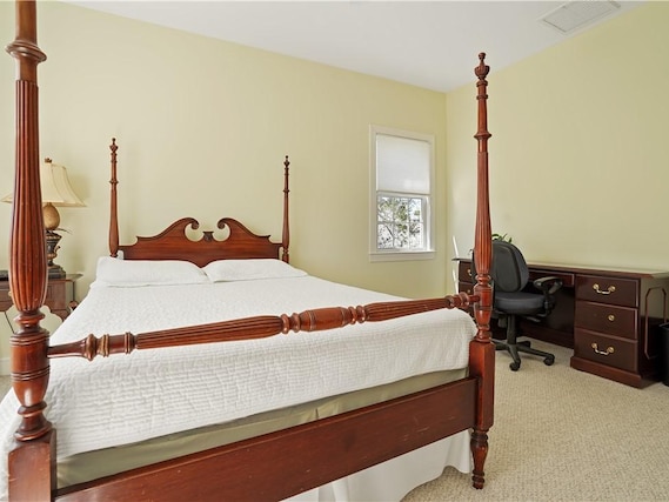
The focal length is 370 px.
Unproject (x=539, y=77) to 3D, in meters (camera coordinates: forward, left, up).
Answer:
(3.45, -1.91, 1.63)

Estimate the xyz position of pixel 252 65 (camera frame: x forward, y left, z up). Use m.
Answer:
(3.29, 0.74, 1.68)

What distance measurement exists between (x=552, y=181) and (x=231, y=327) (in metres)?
3.43

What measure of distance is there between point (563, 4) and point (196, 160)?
3.05 meters

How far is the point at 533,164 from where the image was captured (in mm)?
3517

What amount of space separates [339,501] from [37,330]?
1011 millimetres

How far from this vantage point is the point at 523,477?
151cm

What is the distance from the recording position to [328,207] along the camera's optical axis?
366 cm

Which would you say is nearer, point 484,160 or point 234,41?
point 484,160

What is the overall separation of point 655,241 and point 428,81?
8.52ft

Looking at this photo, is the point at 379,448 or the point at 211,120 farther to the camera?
the point at 211,120

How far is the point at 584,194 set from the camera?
3132mm

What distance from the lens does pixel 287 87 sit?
136 inches

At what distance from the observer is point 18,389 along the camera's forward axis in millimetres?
705

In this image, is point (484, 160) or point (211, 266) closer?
point (484, 160)

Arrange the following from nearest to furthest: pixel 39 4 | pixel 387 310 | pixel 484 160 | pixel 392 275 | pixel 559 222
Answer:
1. pixel 387 310
2. pixel 484 160
3. pixel 39 4
4. pixel 559 222
5. pixel 392 275

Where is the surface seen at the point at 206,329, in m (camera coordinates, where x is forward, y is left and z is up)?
(0.87, 0.31, -0.19)

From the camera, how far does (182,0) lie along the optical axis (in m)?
2.64

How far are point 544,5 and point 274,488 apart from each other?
3473 millimetres

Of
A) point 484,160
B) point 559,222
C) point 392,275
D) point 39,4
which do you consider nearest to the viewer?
point 484,160

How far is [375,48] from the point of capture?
3.33 metres

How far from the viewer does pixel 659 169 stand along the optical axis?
270 centimetres

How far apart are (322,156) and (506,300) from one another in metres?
2.10
